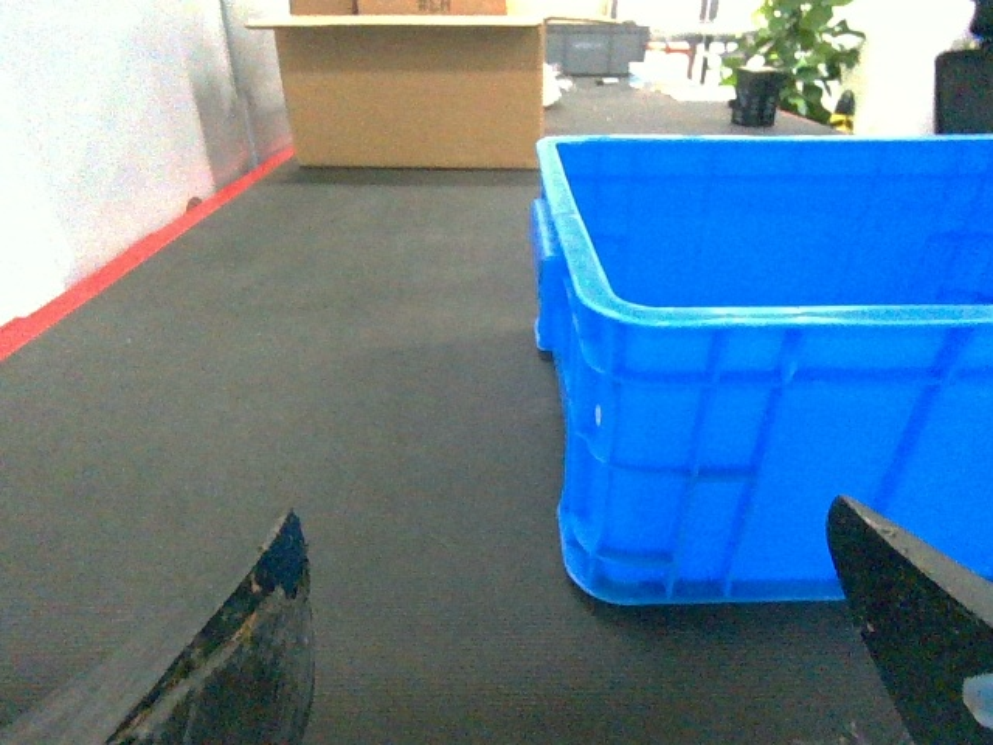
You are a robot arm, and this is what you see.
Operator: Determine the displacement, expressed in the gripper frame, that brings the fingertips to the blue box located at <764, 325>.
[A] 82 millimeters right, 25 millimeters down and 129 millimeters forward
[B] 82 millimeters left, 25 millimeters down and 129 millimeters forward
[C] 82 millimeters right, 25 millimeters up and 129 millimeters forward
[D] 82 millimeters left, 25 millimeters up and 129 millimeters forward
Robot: [A]
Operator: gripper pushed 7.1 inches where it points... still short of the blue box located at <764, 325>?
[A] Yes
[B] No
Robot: [B]
